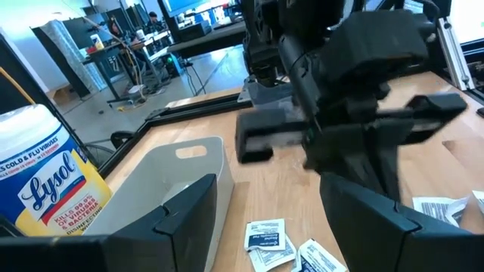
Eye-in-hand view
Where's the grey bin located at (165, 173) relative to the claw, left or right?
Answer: left
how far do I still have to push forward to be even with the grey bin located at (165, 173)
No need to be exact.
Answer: 283 millimeters
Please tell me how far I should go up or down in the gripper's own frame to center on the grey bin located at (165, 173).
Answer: down by 148 millimeters
